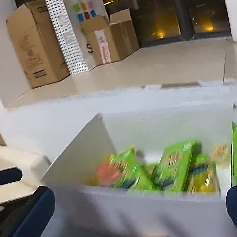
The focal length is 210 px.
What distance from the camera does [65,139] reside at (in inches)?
29.12

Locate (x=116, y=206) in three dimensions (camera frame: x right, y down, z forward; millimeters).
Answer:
(-4, 106, 234)

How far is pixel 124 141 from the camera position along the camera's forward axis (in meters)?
0.453

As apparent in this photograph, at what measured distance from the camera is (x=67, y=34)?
80.4cm

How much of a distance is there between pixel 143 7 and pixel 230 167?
2.819 ft

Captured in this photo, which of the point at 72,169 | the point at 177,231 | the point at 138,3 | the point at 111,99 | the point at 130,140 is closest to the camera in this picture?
the point at 177,231

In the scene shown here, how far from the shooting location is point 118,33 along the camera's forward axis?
2.683 ft

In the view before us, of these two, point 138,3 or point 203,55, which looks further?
point 138,3

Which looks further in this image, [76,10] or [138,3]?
[138,3]

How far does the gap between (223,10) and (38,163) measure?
3.477ft

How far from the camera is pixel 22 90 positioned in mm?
960

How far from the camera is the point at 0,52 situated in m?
0.838

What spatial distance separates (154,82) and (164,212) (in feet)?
1.085

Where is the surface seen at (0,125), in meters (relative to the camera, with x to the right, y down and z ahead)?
(-0.652, 0.027, 1.000)

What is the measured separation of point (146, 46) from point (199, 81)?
625 mm

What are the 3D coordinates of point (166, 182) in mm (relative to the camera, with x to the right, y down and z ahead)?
(77, 106, 321)

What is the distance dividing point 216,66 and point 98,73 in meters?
0.425

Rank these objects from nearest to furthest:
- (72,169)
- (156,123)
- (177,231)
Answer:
1. (177,231)
2. (72,169)
3. (156,123)

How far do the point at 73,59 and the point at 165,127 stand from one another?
24.37 inches

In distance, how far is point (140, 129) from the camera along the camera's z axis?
16.38 inches

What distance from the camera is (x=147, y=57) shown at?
2.442ft

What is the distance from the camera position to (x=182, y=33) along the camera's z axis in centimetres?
86.4
